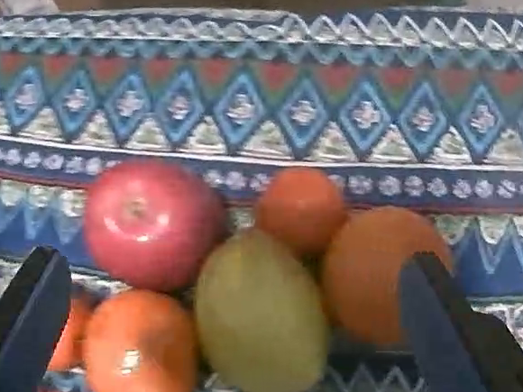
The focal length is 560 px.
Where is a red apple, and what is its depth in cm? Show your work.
Location: (152, 220)
Endpoints: (114, 276), (184, 169)
Size in pixels = sqrt((184 - 114)^2 + (276 - 169)^2) = 128 px
Actual size ≈ 6.4 cm
Distance from the camera = focal length * actual size / size in pixels = 560 * 6.4 / 128 = 28.0 cm
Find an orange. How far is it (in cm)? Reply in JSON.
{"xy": [368, 252], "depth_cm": 24.0}
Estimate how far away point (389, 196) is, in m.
0.30
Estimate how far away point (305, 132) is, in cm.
32.0
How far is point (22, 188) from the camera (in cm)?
32.9
